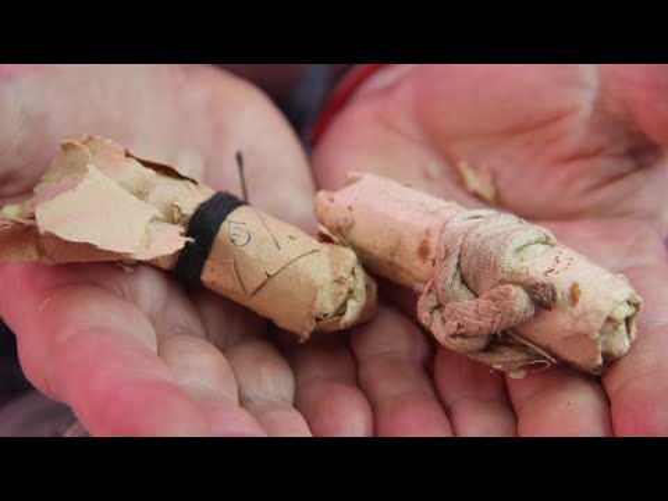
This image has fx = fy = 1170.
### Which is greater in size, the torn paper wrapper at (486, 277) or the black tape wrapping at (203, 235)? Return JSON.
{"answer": "torn paper wrapper"}

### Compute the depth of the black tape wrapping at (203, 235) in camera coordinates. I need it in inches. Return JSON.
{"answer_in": 11.1}

